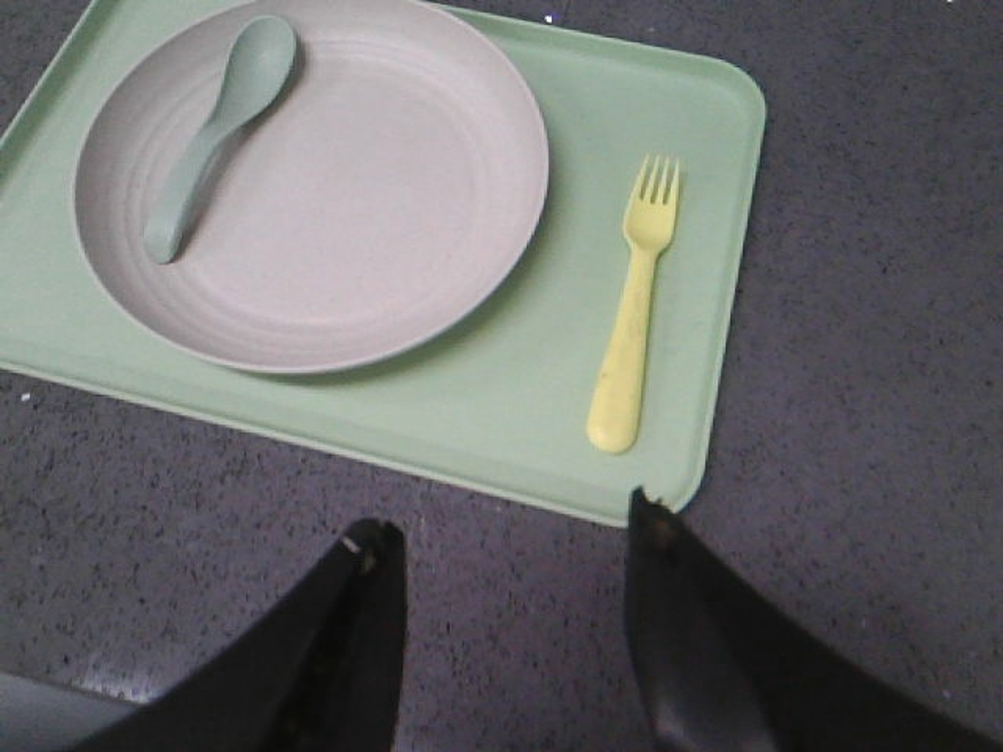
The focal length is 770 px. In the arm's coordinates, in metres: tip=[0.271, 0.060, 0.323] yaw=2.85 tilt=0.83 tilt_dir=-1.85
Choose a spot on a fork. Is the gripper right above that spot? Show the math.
Fork: at (649, 215)
Going straight down, the gripper lands at: (528, 683)
Error right in the picture ≈ 0.068 m
Error up in the picture ≈ 0.215 m
Picture right, in the arm's axes = (cos(yaw), sin(yaw)) = (cos(2.85), sin(2.85)) = (-0.958, 0.287)
Picture up, in the arm's axes = (-sin(yaw), cos(yaw)) = (-0.287, -0.958)
Move = error right × picture right + error up × picture up = 0.068 × (-0.958, 0.287) + 0.215 × (-0.287, -0.958) = (-0.127, -0.186) m
Target = tip + move = (0.271, 0.060) + (-0.127, -0.186) = (0.144, -0.126) m
Length of the move = √((-0.127)² + (-0.186)²) = 0.225 m
Lined up (within 0.02 m)? 0.225 ≥ 0.02, so no
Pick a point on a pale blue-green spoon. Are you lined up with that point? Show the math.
Pale blue-green spoon: at (262, 54)
Going straight down, the gripper lands at: (528, 683)
Error right in the picture ≈ -0.131 m
Error up in the picture ≈ 0.311 m
Picture right, in the arm's axes = (cos(yaw), sin(yaw)) = (cos(2.85), sin(2.85)) = (-0.958, 0.287)
Picture up, in the arm's axes = (-sin(yaw), cos(yaw)) = (-0.287, -0.958)
Move = error right × picture right + error up × picture up = -0.131 × (-0.958, 0.287) + 0.311 × (-0.287, -0.958) = (0.036, -0.336) m
Target = tip + move = (0.271, 0.060) + (0.036, -0.336) = (0.307, -0.276) m
Length of the move = √(0.036² + (-0.336)²) = 0.338 m
Lined up (within 0.02 m)? 0.338 ≥ 0.02, so no
